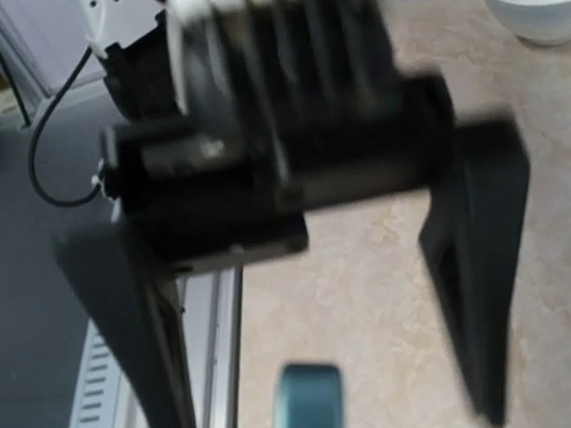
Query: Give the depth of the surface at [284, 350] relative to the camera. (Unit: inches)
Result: 17.3 in.
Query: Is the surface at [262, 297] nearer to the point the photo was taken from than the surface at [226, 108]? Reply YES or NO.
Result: NO.
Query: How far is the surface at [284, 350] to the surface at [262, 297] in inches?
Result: 2.1 in.
